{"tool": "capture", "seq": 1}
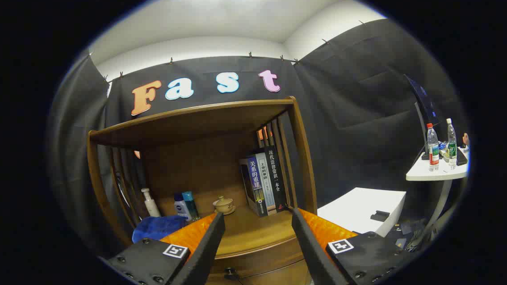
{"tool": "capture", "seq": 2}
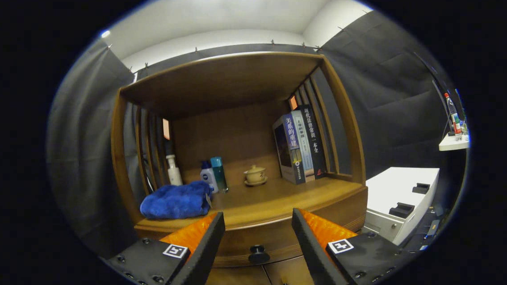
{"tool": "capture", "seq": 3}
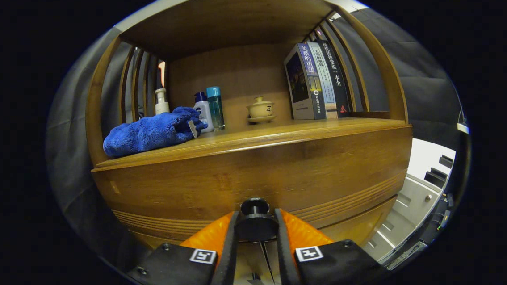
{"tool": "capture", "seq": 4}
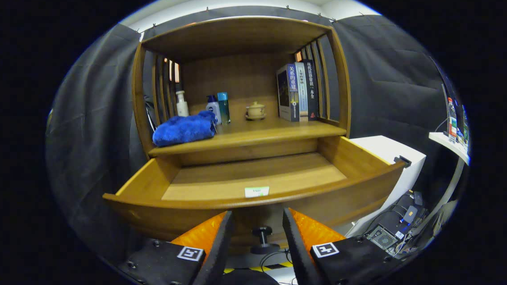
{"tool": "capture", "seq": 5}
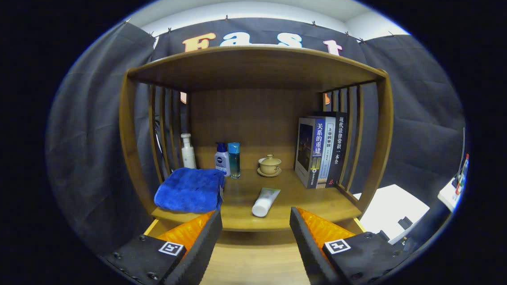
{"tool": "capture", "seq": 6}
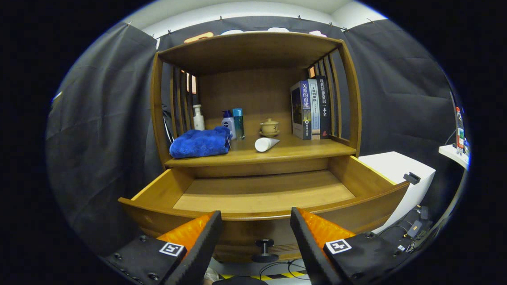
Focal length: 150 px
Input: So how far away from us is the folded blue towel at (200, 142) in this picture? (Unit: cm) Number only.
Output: 39.3
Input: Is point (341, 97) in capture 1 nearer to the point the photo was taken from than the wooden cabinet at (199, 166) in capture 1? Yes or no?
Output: No.
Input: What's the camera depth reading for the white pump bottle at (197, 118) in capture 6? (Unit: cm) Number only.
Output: 58.2
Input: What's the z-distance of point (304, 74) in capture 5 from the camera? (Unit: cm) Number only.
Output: 32.3
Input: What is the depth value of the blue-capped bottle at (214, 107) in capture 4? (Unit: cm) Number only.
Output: 59.5
